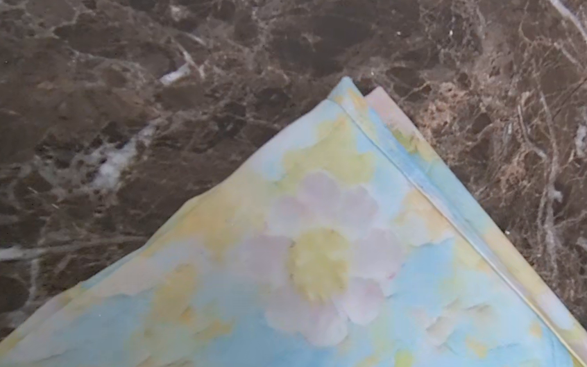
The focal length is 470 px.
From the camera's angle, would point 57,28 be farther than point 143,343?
Yes

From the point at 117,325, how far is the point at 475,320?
120 mm

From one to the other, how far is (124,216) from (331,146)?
2.90 inches

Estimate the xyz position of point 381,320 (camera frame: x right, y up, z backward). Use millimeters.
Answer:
(32, -46, -164)

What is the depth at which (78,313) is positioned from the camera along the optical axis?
0.551 ft

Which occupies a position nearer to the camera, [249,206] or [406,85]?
[249,206]

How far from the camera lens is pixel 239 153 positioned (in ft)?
0.616

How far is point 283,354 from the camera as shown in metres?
0.161

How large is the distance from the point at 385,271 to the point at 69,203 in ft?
0.348

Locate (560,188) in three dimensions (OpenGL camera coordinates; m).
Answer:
(0.114, -0.001, -0.182)

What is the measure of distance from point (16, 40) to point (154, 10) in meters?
0.045

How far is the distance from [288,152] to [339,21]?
0.062 m

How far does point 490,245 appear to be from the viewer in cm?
17.4

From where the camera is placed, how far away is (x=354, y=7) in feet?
0.695

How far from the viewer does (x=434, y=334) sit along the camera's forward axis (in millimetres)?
161

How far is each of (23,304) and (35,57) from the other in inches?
3.17

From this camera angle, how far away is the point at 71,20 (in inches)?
8.08

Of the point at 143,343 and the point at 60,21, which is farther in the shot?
the point at 60,21

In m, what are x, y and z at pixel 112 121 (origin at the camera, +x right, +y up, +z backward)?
(-0.058, 0.018, -0.191)

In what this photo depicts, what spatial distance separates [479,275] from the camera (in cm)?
16.8

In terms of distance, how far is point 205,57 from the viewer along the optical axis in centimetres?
20.1
